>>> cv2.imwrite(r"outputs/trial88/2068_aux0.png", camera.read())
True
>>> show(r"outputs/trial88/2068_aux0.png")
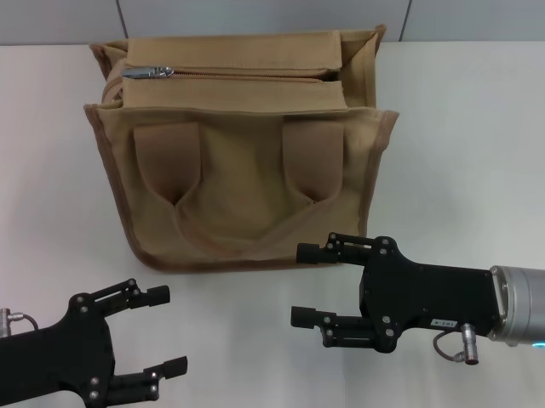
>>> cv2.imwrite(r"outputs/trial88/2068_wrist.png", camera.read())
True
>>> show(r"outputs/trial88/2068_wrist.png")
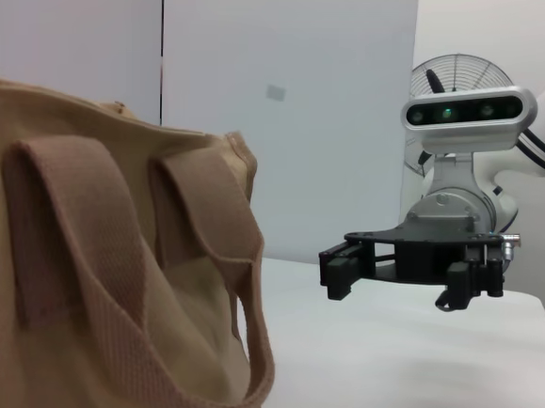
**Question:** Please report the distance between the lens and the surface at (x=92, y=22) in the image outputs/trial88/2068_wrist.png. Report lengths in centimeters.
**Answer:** 86.3cm.

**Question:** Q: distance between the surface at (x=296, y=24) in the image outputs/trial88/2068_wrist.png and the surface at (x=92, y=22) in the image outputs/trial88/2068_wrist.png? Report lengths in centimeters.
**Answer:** 30.9cm.

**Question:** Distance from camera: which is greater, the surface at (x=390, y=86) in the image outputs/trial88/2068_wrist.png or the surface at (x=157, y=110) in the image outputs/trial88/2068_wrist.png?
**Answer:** The surface at (x=157, y=110) in the image outputs/trial88/2068_wrist.png.

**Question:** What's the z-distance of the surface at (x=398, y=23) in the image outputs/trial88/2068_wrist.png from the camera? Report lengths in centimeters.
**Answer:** 84.5cm.

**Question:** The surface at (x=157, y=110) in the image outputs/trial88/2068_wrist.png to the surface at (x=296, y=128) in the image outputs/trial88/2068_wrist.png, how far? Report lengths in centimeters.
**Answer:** 28.2cm.

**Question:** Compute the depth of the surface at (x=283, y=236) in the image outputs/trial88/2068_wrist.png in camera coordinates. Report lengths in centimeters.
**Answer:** 96.5cm.

